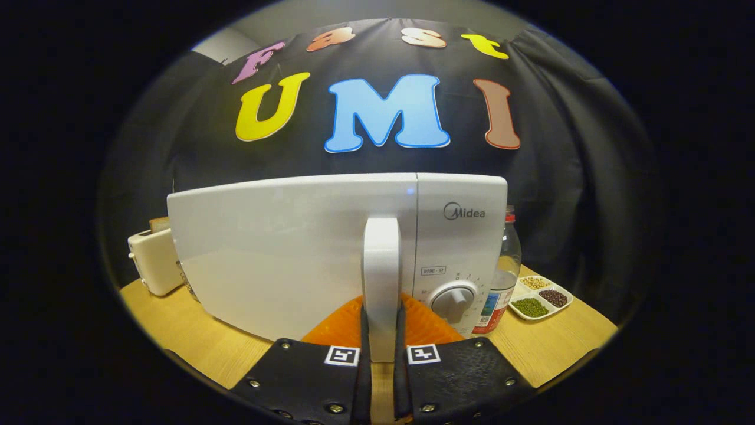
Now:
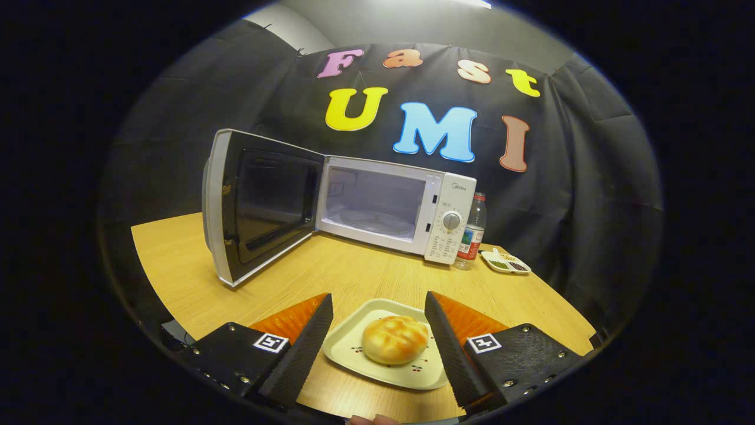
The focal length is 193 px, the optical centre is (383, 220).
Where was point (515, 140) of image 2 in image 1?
[498, 108]
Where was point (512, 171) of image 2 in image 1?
[504, 149]
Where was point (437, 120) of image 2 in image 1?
[384, 96]
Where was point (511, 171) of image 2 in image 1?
[503, 149]
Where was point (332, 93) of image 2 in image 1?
[244, 96]
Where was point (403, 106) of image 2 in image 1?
[332, 88]
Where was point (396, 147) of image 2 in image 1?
[329, 146]
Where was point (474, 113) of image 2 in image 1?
[435, 79]
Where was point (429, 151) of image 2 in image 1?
[379, 141]
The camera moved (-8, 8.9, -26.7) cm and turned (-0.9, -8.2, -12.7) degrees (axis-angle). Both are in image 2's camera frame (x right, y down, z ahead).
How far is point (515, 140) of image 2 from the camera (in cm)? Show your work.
Match in image 1: (498, 108)
Lens distortion: too large to triangulate
Depth ≈ 61.8 cm
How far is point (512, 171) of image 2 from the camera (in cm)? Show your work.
Match in image 1: (504, 149)
Lens distortion: too large to triangulate
Depth ≈ 65.5 cm
